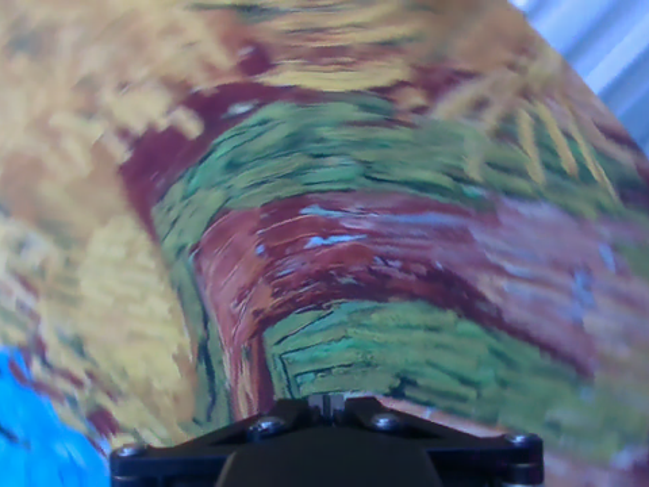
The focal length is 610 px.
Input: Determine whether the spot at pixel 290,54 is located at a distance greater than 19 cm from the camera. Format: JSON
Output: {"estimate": true}
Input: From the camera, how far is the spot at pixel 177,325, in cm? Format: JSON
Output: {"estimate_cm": 42.1}
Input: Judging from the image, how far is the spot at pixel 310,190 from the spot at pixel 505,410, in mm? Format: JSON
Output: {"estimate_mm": 203}
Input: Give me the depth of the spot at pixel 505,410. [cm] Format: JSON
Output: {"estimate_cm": 42.1}
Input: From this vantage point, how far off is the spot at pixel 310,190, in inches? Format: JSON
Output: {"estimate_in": 16.6}
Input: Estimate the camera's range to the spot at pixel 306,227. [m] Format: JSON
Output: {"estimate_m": 0.422}
